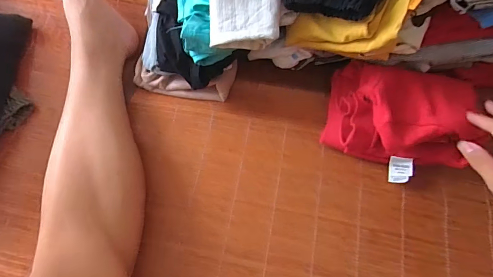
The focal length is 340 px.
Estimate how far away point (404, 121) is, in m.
0.46
